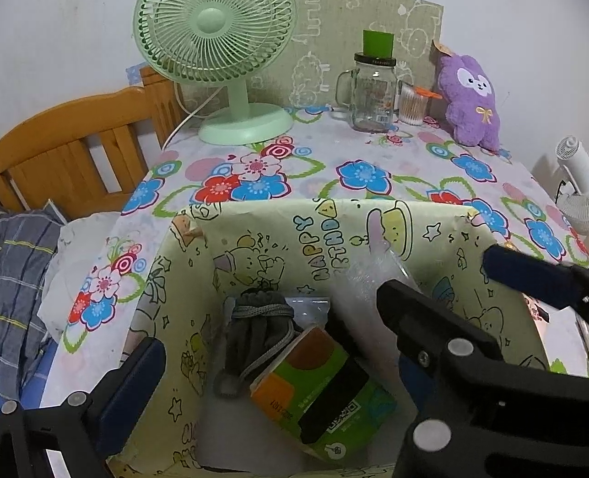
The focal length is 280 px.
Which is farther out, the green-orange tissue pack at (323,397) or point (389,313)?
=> The green-orange tissue pack at (323,397)
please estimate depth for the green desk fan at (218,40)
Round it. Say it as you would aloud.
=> Twenty-eight centimetres
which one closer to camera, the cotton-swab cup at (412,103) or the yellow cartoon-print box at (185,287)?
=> The yellow cartoon-print box
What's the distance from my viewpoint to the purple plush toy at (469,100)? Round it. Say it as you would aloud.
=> Forty-three centimetres
